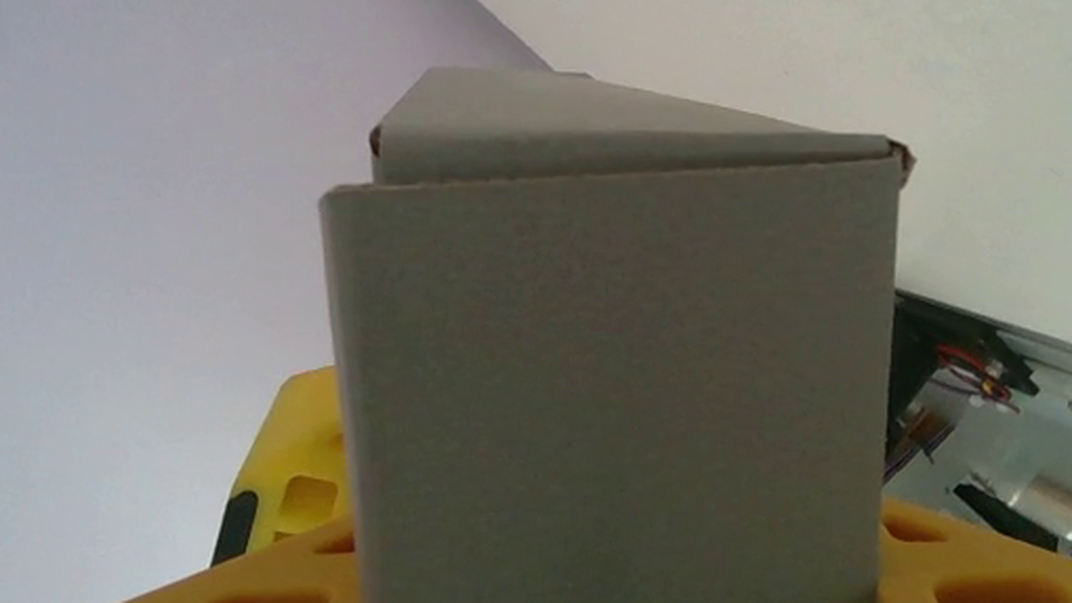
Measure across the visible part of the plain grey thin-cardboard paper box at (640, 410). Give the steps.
Physical span ~ 4.0 cm
Edge pixels: (343, 397), (882, 422)
Span in the image = sqrt((882 - 343)**2 + (422 - 397)**2) = 540 px
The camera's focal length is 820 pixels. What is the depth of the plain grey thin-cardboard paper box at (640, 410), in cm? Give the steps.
Distance = focal length * physical span / span in the image = 820 * 4.0 / 540 = 6.1 cm
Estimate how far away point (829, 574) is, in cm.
6.4
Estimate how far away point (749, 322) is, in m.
0.061
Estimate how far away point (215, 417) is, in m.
0.700
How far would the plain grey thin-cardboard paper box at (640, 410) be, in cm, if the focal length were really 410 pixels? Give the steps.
Distance = focal length * physical span / span in the image = 410 * 4.0 / 540 = 3.0 cm
